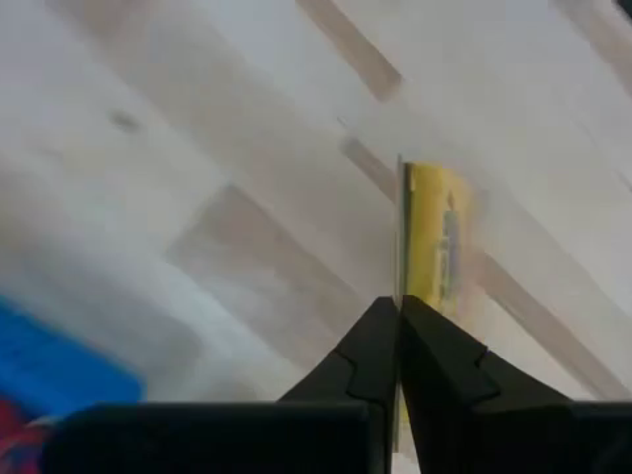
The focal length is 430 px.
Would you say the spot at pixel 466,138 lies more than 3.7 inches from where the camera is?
Yes.
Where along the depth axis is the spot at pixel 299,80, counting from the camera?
Approx. 7.5 inches.
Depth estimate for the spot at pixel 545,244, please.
Approx. 8.0 inches.
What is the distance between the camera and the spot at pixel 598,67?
Approx. 7.5 inches.
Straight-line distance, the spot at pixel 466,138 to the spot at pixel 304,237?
Approx. 3.5 inches.
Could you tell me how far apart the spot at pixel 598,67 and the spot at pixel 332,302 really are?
Approx. 6.7 inches.
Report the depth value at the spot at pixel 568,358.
Approx. 8.3 inches.
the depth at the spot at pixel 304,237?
Approx. 7.9 inches.
